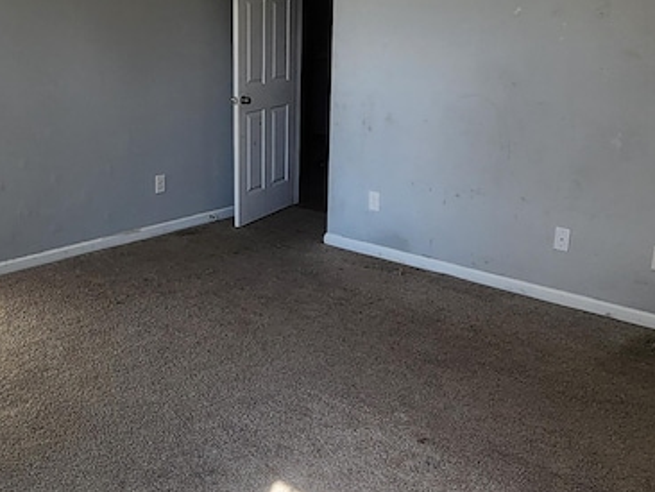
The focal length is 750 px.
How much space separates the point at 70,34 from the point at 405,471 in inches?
118

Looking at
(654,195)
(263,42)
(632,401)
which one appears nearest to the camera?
(632,401)

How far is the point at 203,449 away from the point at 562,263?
2.15 m

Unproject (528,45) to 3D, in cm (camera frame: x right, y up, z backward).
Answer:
(96, 97, -367)

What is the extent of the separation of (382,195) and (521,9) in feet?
4.22

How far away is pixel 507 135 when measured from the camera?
3.84m

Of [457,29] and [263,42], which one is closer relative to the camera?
[457,29]

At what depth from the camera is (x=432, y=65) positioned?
4.02 meters

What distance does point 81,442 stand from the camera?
2.49 meters

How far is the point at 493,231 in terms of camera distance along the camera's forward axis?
158 inches

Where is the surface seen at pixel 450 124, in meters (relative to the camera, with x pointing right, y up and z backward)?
(0.65, 0.65, -4.03)

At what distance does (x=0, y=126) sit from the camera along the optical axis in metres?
3.84

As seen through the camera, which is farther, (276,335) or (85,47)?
(85,47)

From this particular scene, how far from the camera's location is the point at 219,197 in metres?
5.18

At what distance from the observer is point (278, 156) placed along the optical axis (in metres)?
5.31

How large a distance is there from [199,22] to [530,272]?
8.41ft

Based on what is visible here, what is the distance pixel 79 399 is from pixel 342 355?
3.59 ft

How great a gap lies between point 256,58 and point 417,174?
1416 mm

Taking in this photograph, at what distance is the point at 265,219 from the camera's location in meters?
5.22

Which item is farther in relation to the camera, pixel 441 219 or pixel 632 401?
pixel 441 219

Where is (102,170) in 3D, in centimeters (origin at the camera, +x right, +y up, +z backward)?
(-135, 45, -439)

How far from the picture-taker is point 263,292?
387 centimetres

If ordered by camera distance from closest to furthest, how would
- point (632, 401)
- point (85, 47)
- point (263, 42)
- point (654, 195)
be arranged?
point (632, 401) < point (654, 195) < point (85, 47) < point (263, 42)
